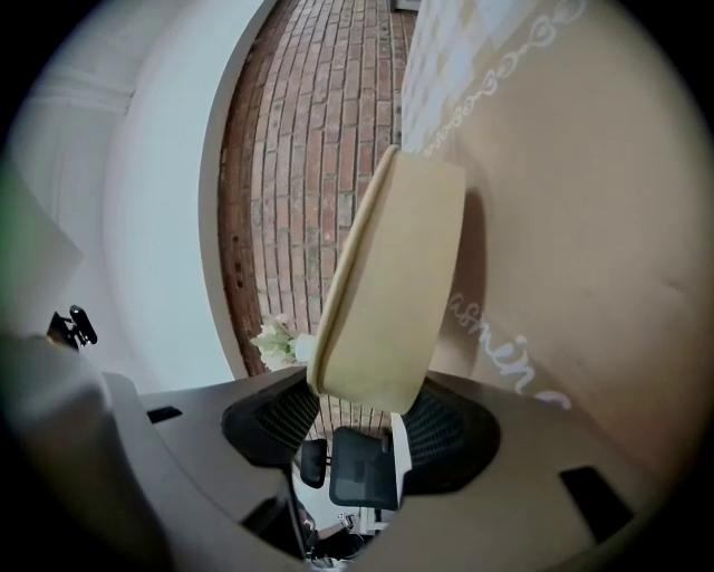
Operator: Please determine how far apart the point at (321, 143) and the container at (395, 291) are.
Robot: 67.2 centimetres.
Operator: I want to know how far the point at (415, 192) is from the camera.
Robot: 6.5 centimetres.
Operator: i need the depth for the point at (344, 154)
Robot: 49.5 centimetres.
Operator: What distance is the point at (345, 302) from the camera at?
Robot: 6.8 centimetres.
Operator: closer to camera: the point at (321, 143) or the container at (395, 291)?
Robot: The container at (395, 291).
